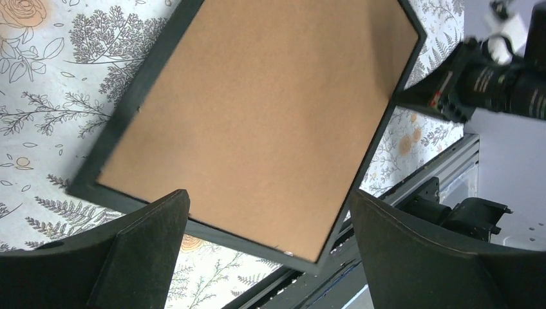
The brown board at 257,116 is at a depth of 31.5 cm.
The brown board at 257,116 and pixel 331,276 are 30.0 cm apart.
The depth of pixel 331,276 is 45.2 cm.
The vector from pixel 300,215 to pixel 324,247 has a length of 8.1 cm.
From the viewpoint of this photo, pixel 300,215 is 38.1 cm away.
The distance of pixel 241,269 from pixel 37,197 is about 22.6 cm.
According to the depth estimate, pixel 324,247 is 42.1 cm from the camera.
